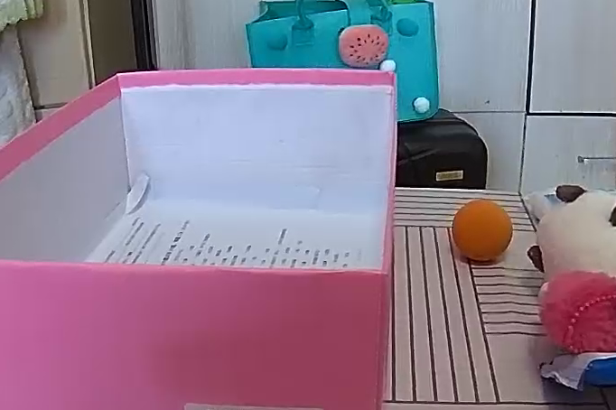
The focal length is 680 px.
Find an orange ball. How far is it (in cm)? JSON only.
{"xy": [481, 231], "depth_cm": 42.8}
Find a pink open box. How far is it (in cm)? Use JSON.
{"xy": [136, 333], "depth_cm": 21.3}
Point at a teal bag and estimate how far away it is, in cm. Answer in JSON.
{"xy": [340, 35], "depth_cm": 98.7}
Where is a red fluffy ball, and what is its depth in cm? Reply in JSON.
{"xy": [583, 315], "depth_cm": 28.9}
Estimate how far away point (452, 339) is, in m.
0.37
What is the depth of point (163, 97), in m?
0.46
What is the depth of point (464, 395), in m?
0.32
